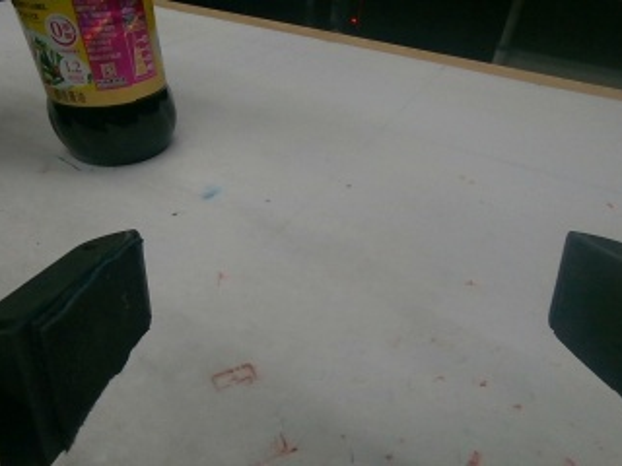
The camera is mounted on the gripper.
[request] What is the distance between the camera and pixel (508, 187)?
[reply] Its depth is about 231 millimeters.
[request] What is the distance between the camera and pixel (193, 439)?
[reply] Its depth is about 122 millimeters.
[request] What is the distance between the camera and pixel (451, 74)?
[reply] Its depth is about 369 millimeters.
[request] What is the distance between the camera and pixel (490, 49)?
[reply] Its depth is about 1493 millimeters.
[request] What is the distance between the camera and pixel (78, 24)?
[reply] Its depth is about 183 millimeters.
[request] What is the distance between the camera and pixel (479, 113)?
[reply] Its depth is about 305 millimeters.
